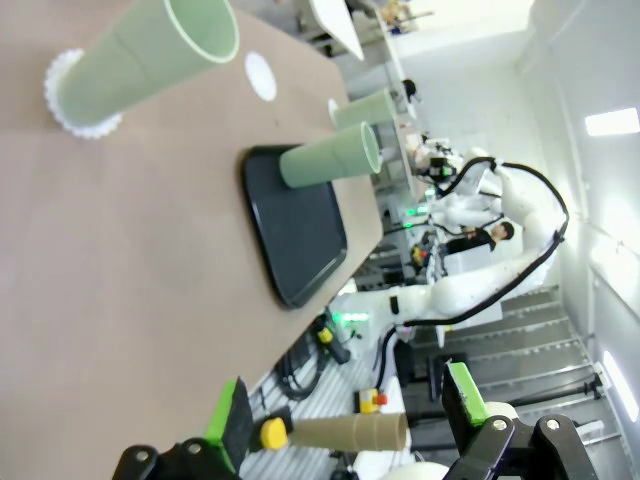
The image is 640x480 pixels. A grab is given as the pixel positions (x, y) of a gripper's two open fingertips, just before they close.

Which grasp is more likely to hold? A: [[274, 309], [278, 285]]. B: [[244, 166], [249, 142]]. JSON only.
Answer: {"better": "A", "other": "finger_hits_object"}

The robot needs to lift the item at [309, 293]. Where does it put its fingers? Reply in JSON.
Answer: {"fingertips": [[304, 276], [315, 304]]}

